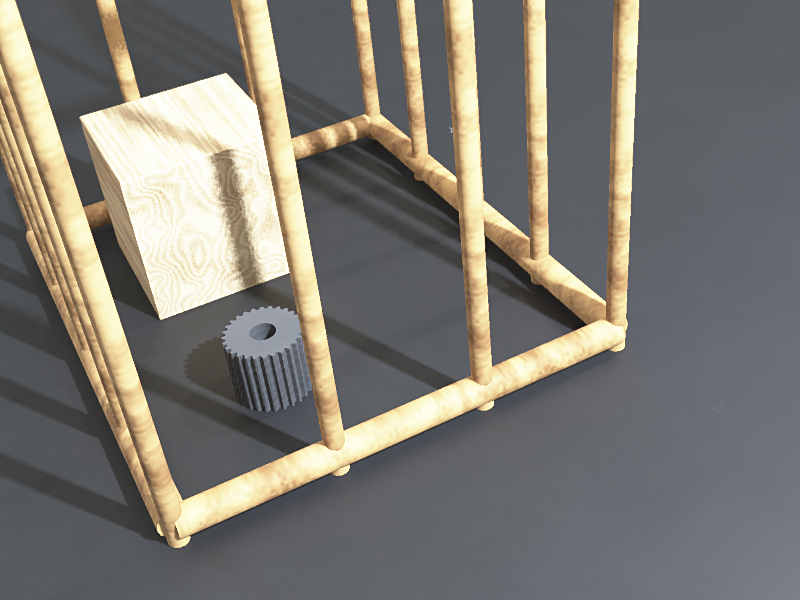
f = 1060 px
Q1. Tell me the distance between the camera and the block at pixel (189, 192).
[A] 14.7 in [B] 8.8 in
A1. A

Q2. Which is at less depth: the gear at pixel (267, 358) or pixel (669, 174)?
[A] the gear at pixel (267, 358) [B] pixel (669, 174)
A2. A

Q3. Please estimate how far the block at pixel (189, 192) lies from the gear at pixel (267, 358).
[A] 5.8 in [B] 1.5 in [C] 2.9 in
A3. C

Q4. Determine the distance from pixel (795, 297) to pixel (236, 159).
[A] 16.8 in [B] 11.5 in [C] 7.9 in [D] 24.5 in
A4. C

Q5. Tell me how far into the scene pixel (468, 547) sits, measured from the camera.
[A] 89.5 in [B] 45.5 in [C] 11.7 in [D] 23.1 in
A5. C

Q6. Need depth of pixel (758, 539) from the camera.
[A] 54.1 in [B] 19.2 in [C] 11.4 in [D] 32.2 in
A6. C

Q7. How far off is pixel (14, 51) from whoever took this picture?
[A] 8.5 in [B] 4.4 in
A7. A

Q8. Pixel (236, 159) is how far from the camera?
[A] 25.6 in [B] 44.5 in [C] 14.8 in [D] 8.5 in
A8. C

